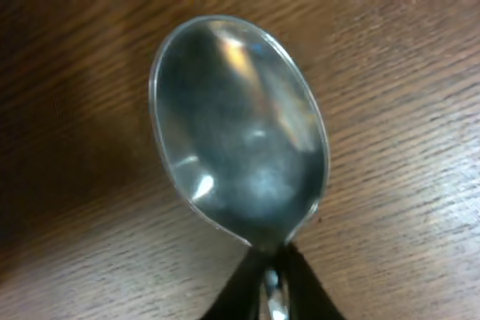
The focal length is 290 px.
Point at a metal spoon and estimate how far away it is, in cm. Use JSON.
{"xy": [240, 133], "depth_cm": 8.4}
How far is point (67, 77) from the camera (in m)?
0.083
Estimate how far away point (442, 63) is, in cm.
7.6
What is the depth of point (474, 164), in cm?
8.4
